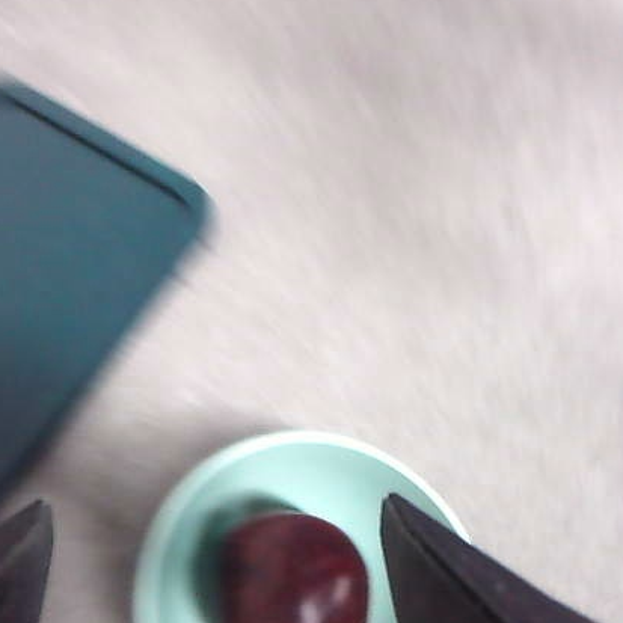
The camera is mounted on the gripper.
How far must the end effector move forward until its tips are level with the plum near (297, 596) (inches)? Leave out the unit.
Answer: 3.2
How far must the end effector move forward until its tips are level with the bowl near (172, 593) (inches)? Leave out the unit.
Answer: 4.5
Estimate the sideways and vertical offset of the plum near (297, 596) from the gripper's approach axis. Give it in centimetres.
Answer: right 2.5 / down 8.6
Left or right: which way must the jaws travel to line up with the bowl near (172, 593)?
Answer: left
